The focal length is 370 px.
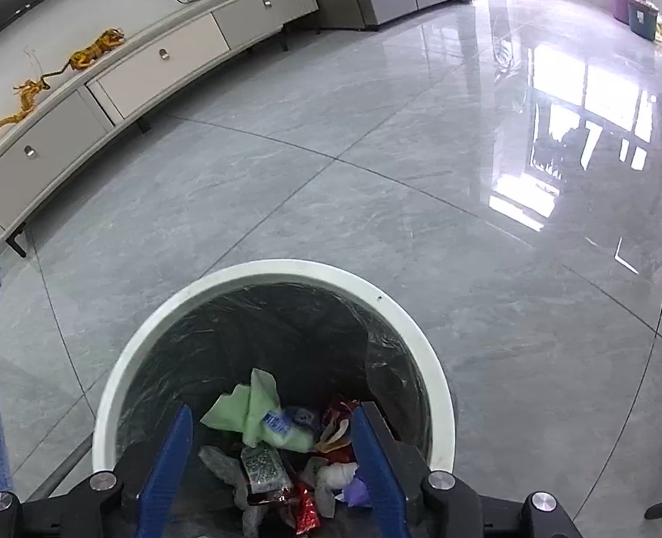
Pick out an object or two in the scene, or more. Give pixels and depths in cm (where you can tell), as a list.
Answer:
- small purple scrap [359, 490]
- dark bag [278, 320]: 29.8 cm
- crumpled green wrapper [254, 416]: 32.8 cm
- round white bin [433, 374]: 20.4 cm
- grey tiled floor [338, 189]: 81.6 cm

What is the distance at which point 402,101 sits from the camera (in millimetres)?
1024

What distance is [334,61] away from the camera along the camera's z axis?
4.385ft

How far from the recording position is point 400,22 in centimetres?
158.4

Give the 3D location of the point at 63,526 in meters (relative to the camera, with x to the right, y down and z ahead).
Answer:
(-0.052, 0.050, 0.044)

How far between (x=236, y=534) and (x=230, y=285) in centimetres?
21.8

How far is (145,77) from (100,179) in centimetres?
45.0

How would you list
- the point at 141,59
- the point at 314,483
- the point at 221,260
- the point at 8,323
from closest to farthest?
the point at 314,483
the point at 221,260
the point at 8,323
the point at 141,59

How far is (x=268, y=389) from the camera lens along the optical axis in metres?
0.34

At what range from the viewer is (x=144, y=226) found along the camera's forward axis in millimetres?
912

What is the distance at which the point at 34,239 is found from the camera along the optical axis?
1103mm

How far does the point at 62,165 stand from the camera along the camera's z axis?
1.06m

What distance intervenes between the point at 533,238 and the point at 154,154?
3.978 feet

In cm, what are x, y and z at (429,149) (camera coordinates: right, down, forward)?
(25.0, -29.8, 85.3)

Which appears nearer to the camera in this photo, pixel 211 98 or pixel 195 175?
pixel 195 175

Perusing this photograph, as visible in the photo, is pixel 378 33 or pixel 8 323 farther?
pixel 378 33

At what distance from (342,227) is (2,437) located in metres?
0.66

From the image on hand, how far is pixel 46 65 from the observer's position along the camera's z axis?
0.99m
